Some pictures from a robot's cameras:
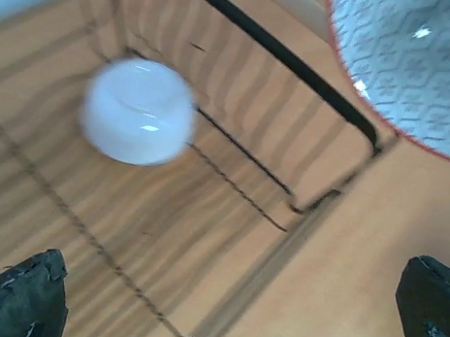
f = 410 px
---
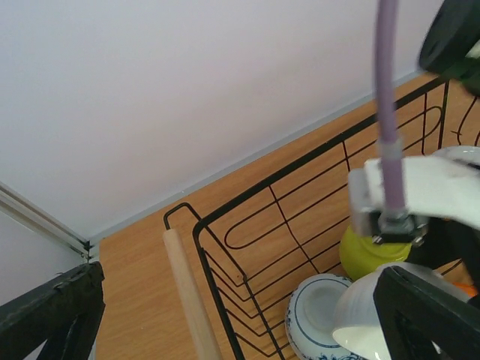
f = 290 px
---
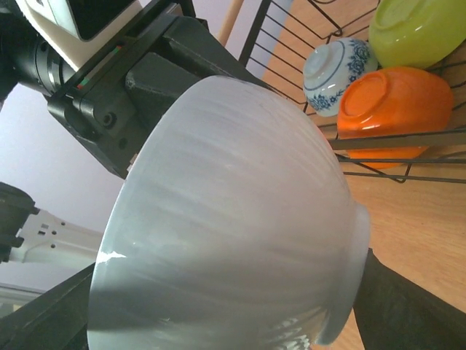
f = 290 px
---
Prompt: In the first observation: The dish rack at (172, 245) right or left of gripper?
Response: Left

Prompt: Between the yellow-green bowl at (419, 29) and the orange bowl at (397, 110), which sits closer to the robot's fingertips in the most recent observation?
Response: The orange bowl

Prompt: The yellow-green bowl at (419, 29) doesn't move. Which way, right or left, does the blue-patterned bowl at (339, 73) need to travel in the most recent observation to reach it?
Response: Right

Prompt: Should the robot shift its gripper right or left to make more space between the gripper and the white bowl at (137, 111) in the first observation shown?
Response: Right

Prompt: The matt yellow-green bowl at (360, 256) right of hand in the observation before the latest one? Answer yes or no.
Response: Yes

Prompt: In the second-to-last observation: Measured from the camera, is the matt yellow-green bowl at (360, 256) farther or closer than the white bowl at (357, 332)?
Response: Farther

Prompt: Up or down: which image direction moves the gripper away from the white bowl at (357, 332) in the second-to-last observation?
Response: Up

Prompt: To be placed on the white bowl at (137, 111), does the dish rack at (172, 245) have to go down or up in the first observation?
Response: Up

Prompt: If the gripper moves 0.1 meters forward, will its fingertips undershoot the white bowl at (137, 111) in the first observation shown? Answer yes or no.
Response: Yes

